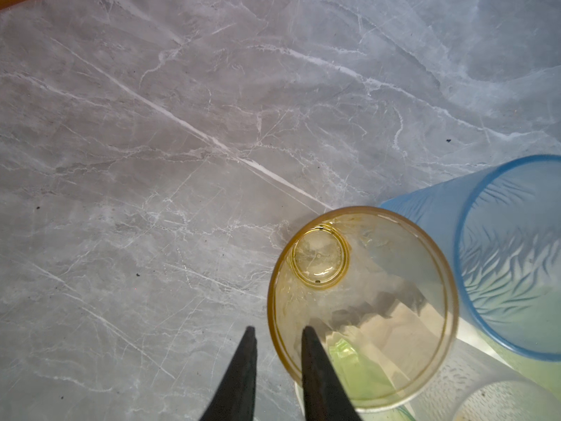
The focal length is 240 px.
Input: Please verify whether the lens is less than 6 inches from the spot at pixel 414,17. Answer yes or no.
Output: No.
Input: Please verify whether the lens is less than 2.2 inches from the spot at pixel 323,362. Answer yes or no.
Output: No.
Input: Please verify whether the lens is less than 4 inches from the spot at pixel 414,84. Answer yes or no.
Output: No.
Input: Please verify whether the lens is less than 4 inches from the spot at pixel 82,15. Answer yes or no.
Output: No.
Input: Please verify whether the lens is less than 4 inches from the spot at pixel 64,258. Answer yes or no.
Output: No.
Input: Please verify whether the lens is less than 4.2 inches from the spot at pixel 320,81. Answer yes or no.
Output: No.
